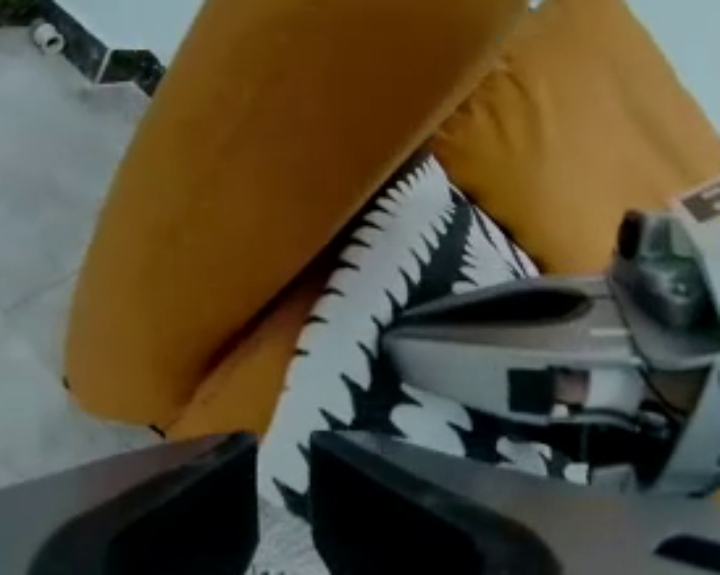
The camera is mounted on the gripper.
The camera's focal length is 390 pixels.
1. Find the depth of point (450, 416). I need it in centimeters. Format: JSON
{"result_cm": 17}
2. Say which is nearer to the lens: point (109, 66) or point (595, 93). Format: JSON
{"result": "point (595, 93)"}
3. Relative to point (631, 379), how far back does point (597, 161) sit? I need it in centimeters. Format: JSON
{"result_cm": 38}
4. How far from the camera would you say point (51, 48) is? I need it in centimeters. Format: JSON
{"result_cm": 63}
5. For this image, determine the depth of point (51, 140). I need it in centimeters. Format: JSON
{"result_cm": 54}
